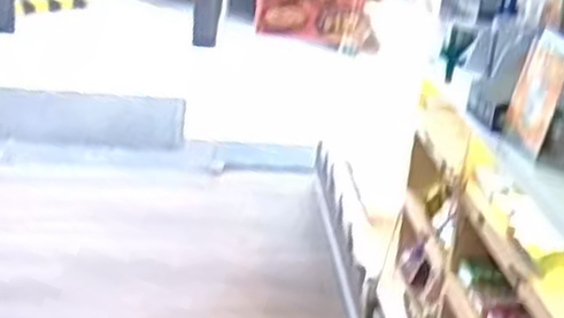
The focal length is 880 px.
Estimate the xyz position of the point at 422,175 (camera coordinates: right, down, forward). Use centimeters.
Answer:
(38.5, 4.4, 240.1)

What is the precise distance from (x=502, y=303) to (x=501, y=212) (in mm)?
195

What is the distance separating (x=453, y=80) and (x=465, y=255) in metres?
0.412

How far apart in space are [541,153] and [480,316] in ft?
1.743

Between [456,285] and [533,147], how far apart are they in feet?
2.025

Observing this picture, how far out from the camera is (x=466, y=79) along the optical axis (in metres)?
1.792

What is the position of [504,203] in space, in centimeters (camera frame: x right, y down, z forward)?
(45.7, 9.2, 178.3)

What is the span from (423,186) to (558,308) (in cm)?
96.4

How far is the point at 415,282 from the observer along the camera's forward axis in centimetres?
242.1

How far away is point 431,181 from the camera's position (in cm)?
236.1

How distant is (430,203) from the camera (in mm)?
2342

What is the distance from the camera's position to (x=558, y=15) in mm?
1599

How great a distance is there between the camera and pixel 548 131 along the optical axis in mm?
1416

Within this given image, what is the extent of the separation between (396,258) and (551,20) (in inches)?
41.45

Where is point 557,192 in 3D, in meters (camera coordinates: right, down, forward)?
(0.452, 0.055, 1.420)

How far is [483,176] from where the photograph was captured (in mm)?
1874

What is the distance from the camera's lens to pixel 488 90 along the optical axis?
1692mm

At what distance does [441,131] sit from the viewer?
7.436 ft
